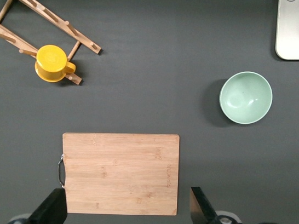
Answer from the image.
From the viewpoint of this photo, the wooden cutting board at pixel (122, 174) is 0.604 meters away.
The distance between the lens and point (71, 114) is 0.604 meters.
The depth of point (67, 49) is 0.593 meters.
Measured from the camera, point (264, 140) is 0.616 meters away.
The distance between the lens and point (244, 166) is 0.619 meters.
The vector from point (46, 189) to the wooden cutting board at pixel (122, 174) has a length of 0.238 meters.
